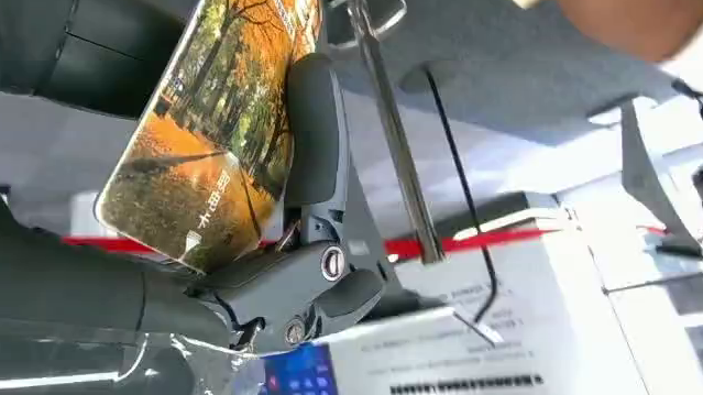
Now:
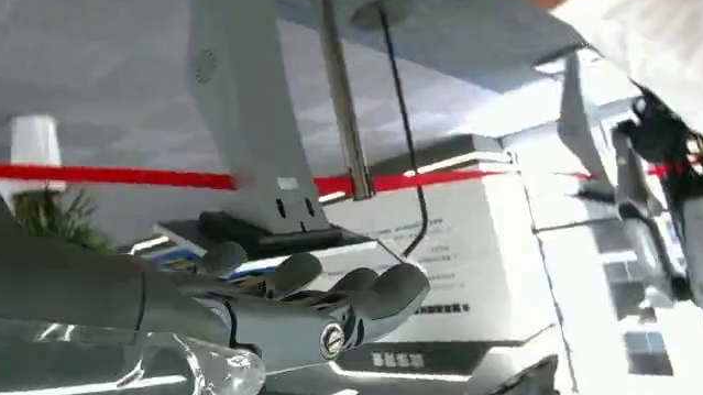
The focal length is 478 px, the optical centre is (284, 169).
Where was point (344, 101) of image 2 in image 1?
[404, 162]
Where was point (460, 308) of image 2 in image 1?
[531, 380]
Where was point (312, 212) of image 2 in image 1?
[386, 277]
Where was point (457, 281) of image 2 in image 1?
[524, 349]
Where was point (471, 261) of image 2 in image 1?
[538, 327]
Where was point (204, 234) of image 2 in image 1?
hidden
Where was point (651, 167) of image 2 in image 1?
out of view
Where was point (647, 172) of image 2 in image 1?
out of view
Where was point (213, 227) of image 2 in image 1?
hidden
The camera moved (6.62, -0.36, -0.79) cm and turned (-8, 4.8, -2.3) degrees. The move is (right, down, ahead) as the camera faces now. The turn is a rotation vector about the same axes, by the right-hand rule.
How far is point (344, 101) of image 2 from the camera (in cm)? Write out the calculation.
Match in image 1: (404, 162)
Lens distortion: small
With the camera's turn undone = (404, 162) rotated by (8, -4.8, 2.3) degrees = (365, 99)
Shift in x = 365 - 344 = 21 px
Pixels from centre = 365 - 284 = 81 px
Depth = (focal length * move right - pixels from centre * move ahead) / shift = (478 * 6.62 - 81 * (-0.79)) / 21 = (3164.36 - (-63.99)) / 21 = 3228.35 / 21 = 153.7 cm
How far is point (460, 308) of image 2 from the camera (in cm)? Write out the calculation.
Match in image 1: (531, 380)
Lens distortion: small
With the camera's turn undone = (531, 380) rotated by (8, -4.8, 2.3) degrees = (465, 306)
Shift in x = 465 - 460 = 5 px, too small to triangulate
Depth: about 508.8 cm
